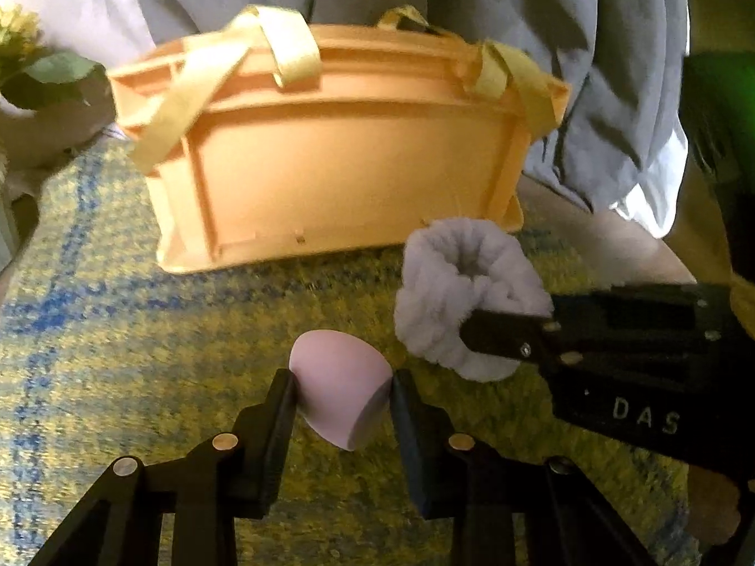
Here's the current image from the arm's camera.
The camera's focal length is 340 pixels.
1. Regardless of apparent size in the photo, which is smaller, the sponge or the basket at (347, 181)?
the sponge
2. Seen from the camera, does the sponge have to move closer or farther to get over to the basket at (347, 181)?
farther
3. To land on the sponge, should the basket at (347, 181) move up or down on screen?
down
